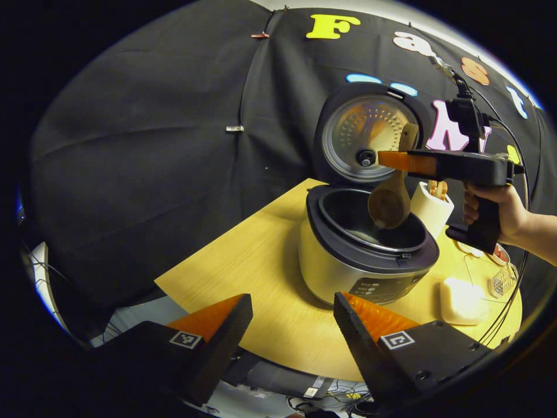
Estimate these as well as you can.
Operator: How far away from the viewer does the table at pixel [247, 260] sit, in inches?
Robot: 15.1 in
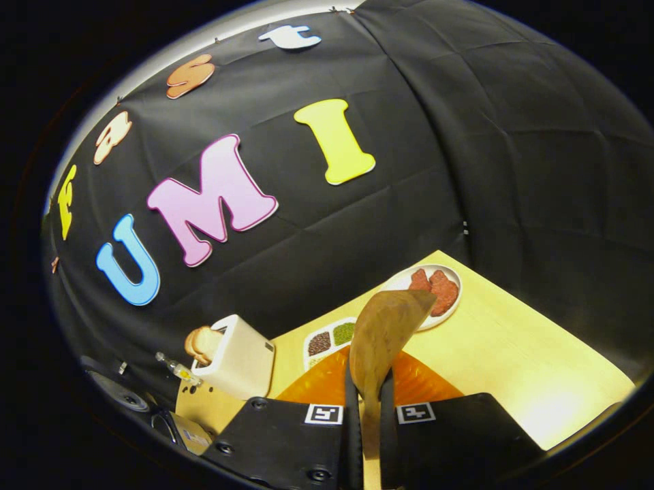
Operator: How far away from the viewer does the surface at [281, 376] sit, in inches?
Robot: 17.1 in
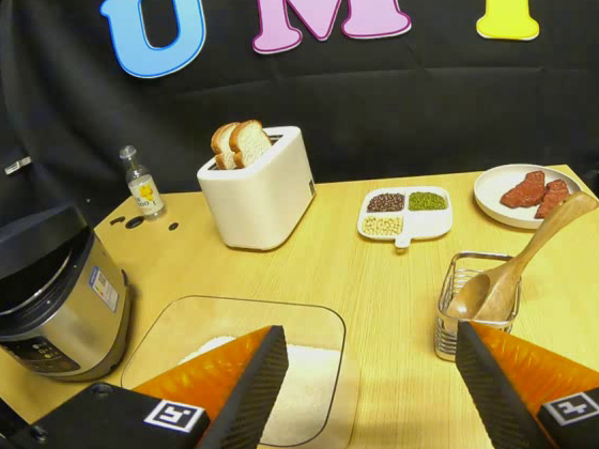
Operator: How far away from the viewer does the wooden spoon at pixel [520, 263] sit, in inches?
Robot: 9.8 in
